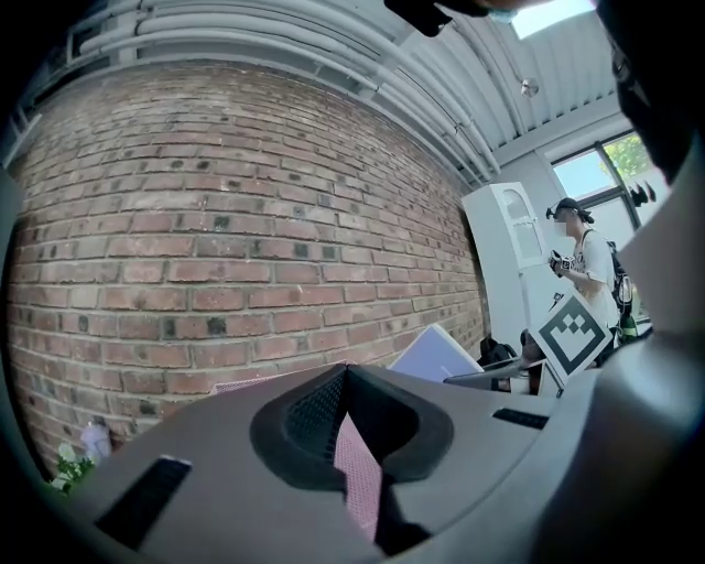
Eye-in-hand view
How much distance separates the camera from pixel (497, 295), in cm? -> 93.4 cm
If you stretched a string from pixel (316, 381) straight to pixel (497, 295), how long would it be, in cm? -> 134.8 cm
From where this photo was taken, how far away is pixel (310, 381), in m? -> 0.075 m
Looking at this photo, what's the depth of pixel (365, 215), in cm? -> 56.2 cm
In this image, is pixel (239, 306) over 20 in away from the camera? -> no
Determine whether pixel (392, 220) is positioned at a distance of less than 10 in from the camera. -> no
